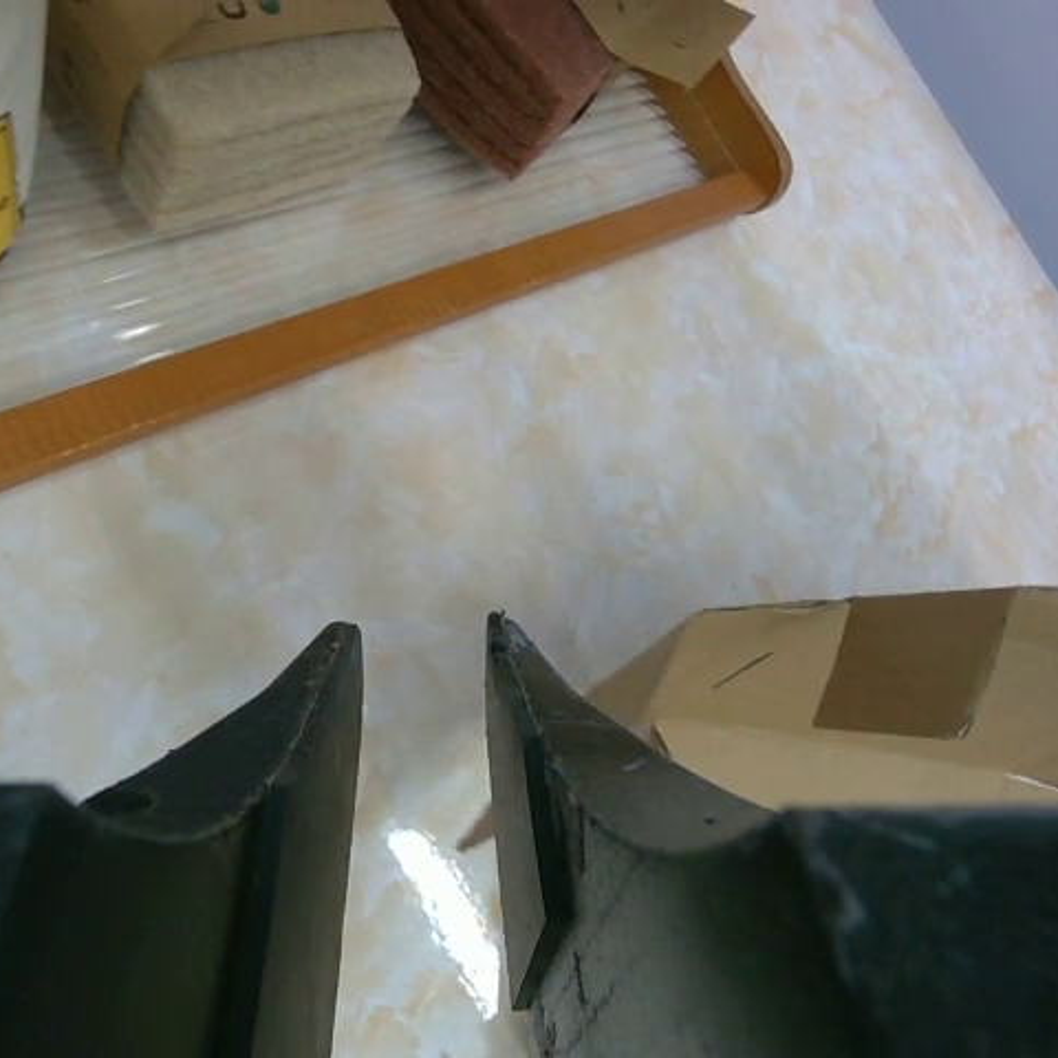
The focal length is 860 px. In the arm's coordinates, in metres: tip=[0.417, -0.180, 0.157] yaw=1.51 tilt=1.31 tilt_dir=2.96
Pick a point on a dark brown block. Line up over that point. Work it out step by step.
Dark brown block: at (501, 78)
Spot straight below the gripper: (236, 753)
Offset right in the image: about 0.064 m
Offset up in the image: about 0.249 m
Image right, in the arm's axes = (cos(yaw), sin(yaw)) = (cos(1.51), sin(1.51)) = (0.061, 0.998)
Image up, in the arm's axes = (-sin(yaw), cos(yaw)) = (-0.998, 0.061)
Move = offset right * image right + offset up * image up = 0.064 * (0.061, 0.998) + 0.249 * (-0.998, 0.061) = (-0.245, 0.079) m
Target = tip + move = (0.417, -0.180) + (-0.245, 0.079) = (0.172, -0.101) m
Distance to move = sqrt((-0.245)^2 + 0.079^2) = 0.257 m
Already lined up (within 0.02 m)? 0.257 >= 0.02, so no
